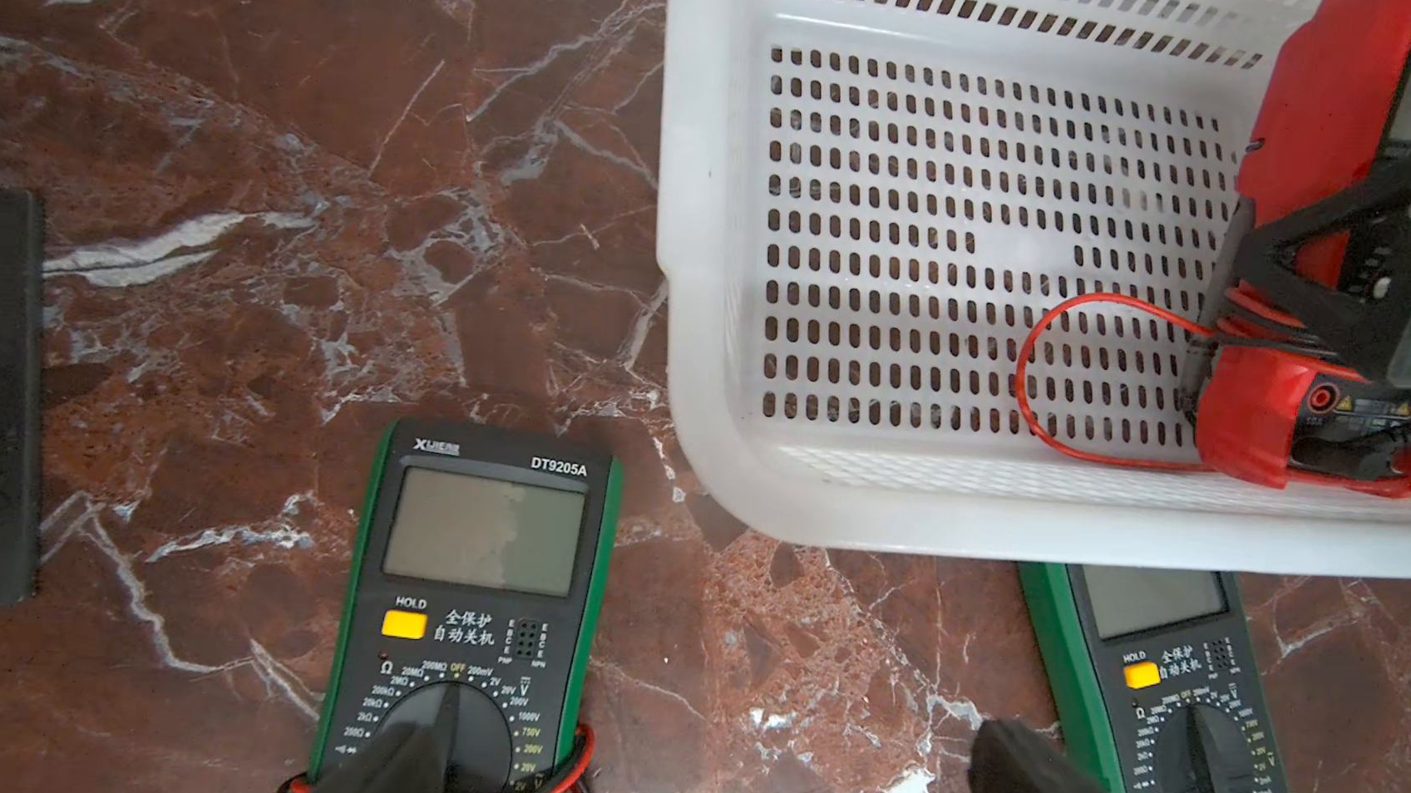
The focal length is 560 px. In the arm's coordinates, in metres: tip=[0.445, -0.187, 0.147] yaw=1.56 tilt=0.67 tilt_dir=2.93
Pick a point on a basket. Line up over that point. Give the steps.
Basket: at (712, 282)
Spot straight below the gripper: (652, 633)
Error right in the picture ≈ 0.007 m
Error up in the picture ≈ 0.092 m
Picture right, in the arm's axes = (cos(yaw), sin(yaw)) = (cos(1.56), sin(1.56)) = (0.011, 1.000)
Picture up, in the arm's axes = (-sin(yaw), cos(yaw)) = (-1.000, 0.011)
Move = error right × picture right + error up × picture up = 0.007 × (0.011, 1.000) + 0.092 × (-1.000, 0.011) = (-0.092, 0.008) m
New position = tip + move = (0.445, -0.187) + (-0.092, 0.008) = (0.353, -0.179) m
Length of the move = √((-0.092)² + 0.008²) = 0.092 m
Already lined up (within 0.02 m)? 0.092 ≥ 0.02, so no
